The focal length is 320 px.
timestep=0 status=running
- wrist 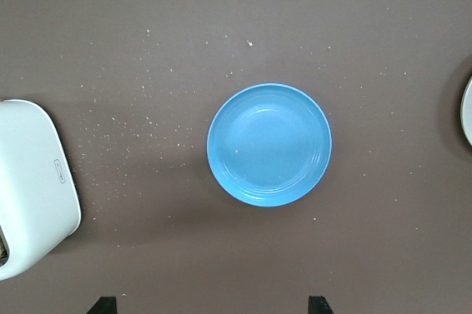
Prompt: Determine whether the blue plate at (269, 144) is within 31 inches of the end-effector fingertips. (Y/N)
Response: Y

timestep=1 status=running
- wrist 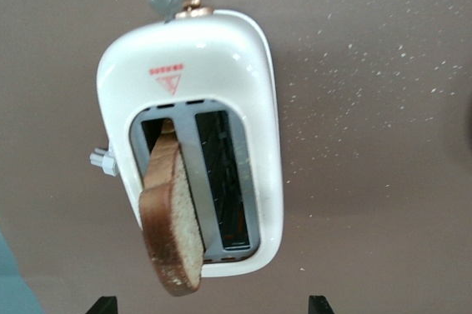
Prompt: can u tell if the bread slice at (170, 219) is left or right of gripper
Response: Left

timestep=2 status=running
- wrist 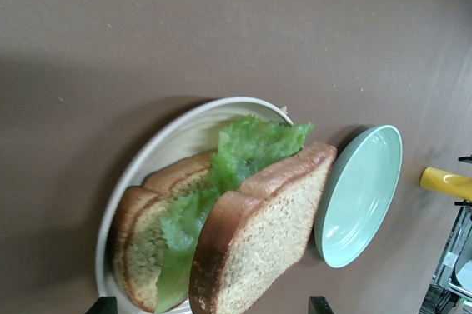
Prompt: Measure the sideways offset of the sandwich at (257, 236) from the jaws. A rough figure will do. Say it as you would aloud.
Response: Right one inch

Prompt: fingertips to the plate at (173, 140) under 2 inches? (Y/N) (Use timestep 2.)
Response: N

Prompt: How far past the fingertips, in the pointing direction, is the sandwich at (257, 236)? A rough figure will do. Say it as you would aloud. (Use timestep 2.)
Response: One inch

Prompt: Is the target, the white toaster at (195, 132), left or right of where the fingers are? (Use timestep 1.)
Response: Left

